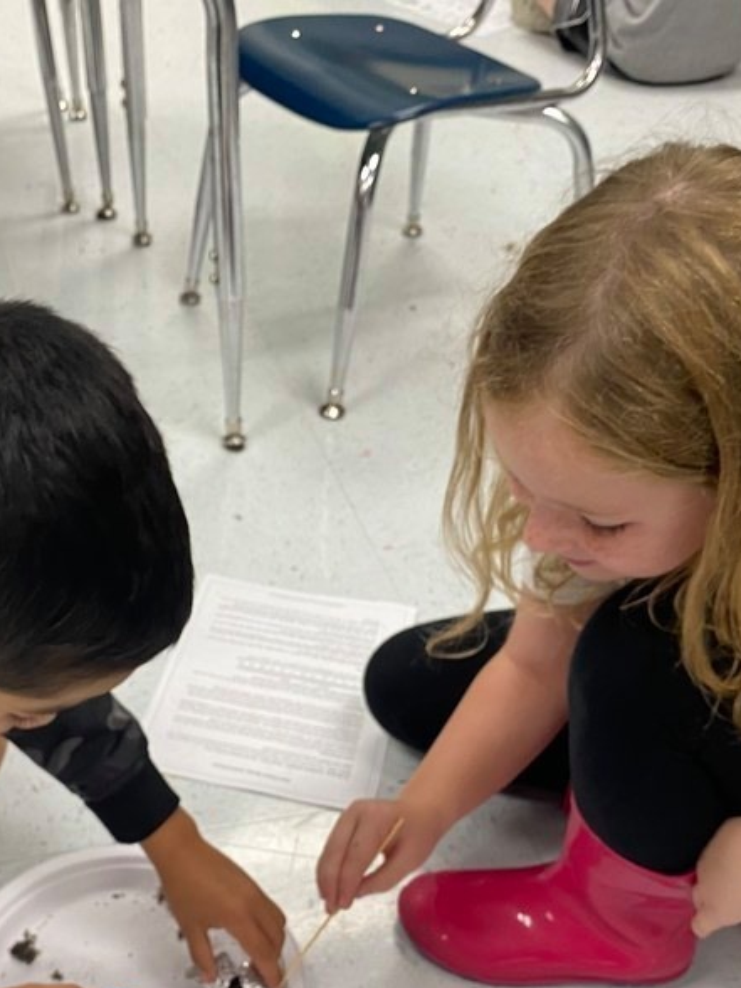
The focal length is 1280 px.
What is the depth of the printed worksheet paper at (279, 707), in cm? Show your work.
Opposite edges: (152, 695), (389, 743)
Actual size ~ 23.3 cm
Size in pixels = sqrt((389 - 152)**2 + (743 - 695)**2) = 242 px
Depth = focal length * actual size / size in pixels = 1280 * 23.3 / 242 = 123.2 cm
